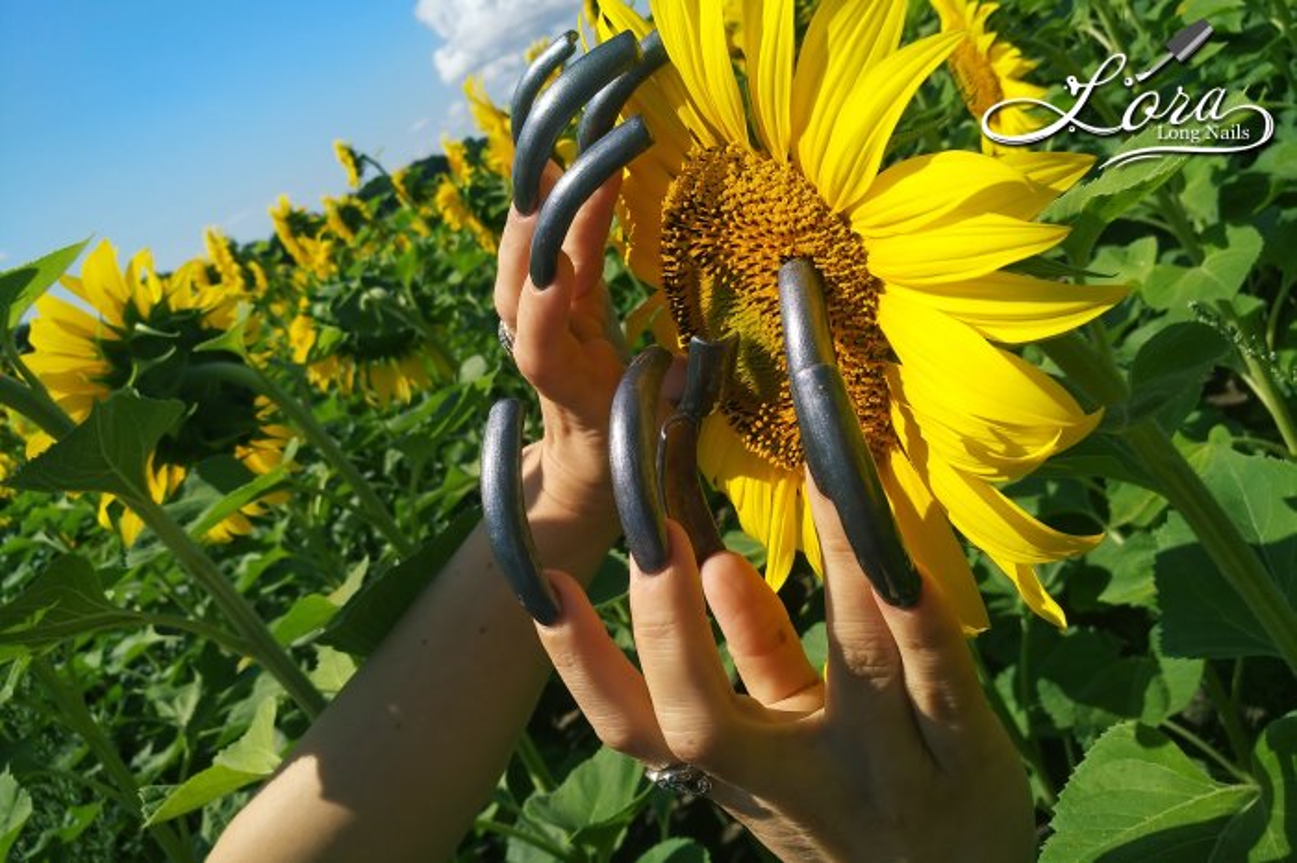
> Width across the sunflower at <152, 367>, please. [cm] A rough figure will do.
20
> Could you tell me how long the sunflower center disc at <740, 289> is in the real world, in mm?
123
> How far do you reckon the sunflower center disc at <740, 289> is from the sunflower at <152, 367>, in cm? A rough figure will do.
67
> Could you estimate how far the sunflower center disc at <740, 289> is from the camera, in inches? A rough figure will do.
26
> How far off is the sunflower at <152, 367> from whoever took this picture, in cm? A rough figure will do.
123
